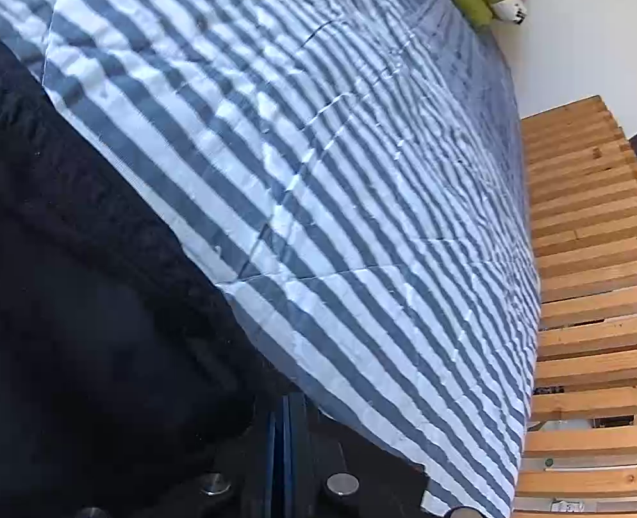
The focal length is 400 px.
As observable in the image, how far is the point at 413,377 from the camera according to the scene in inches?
9.42

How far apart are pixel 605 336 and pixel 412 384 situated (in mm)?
407

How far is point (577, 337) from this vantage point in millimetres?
478

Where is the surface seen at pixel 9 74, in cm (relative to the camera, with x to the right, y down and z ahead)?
(-10.4, -7.0, 9.6)

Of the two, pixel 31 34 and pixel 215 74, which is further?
pixel 215 74

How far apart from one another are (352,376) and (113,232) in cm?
13.6

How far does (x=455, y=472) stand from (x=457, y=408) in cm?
5.1

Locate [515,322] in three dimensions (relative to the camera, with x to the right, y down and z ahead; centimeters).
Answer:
(22.6, 6.6, 40.7)

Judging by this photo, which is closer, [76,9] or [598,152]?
[76,9]

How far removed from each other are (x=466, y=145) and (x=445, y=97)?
60 millimetres

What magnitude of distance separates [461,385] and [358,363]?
13.4cm

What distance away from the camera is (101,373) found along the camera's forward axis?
4.09 inches

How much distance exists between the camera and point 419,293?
10.35 inches

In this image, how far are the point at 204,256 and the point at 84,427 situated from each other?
0.259 ft

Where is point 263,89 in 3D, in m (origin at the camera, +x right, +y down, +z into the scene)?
(-0.028, -0.092, 0.198)

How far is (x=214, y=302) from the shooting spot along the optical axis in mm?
137

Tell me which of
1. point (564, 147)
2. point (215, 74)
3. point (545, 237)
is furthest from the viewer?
point (564, 147)

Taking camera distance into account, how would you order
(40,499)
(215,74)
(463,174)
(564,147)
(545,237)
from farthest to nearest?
(564,147)
(545,237)
(463,174)
(215,74)
(40,499)

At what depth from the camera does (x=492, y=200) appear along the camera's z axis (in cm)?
43.6

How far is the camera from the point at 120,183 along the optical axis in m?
0.124

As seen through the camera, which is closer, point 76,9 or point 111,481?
point 111,481

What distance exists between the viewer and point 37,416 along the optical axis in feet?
0.281

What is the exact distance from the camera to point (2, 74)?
9.3cm
